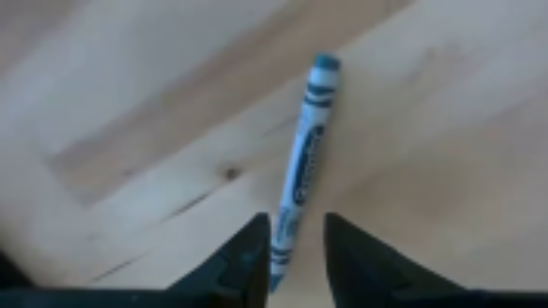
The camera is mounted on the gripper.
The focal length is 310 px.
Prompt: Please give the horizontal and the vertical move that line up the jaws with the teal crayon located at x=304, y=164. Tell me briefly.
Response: Translate 0.1 centimetres right and 2.3 centimetres up.

